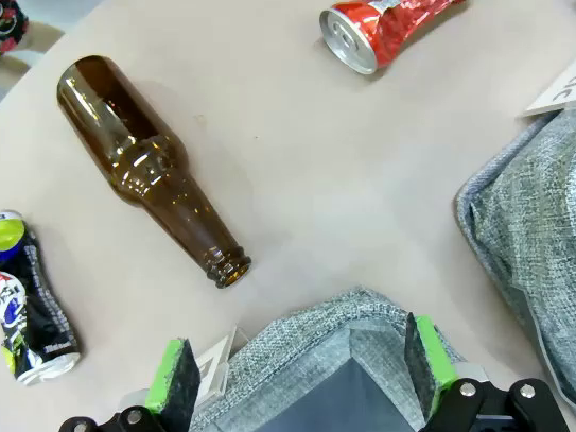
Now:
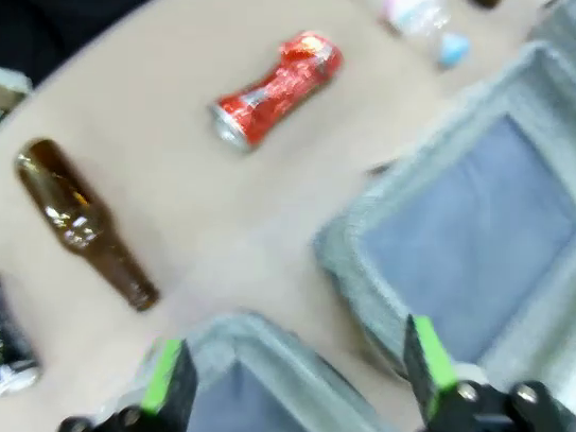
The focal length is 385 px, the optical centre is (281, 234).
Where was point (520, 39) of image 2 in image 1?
out of view
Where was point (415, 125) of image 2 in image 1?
[567, 69]
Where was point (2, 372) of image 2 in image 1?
[31, 356]
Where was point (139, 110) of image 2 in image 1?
[224, 25]
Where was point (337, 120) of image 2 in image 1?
[481, 50]
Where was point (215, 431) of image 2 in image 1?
out of view
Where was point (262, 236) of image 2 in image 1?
[392, 190]
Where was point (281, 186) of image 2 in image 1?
[417, 125]
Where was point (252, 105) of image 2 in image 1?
[387, 13]
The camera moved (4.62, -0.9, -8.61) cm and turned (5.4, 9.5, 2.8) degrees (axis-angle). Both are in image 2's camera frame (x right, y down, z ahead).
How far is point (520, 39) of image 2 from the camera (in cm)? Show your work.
Same point in image 1: out of view, so can't triangulate
Depth by eye ≈ 37.5 cm
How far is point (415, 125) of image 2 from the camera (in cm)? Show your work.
Same point in image 1: (567, 69)
Lens distortion: too large to triangulate
Depth by eye ≈ 35.2 cm
